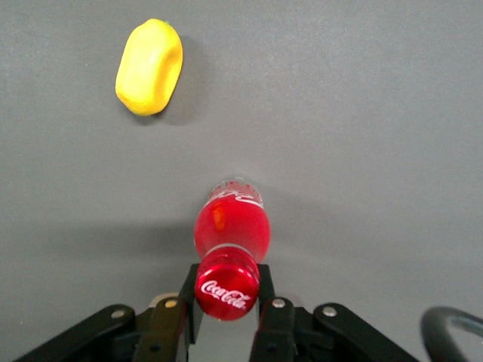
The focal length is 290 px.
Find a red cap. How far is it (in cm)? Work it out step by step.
Location: (227, 286)
Edge pixels: (220, 319), (234, 247)
Span in the image = √((234 − 220)² + (319 − 247)²) = 73 px
Real span ≈ 3.1 cm
Depth = focal length × real span / span in the image = 290 × 3.1 / 73 = 12.3 cm
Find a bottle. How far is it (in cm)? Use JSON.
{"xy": [232, 225], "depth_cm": 17.0}
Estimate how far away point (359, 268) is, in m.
0.316
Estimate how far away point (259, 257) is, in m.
0.172
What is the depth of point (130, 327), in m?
0.104
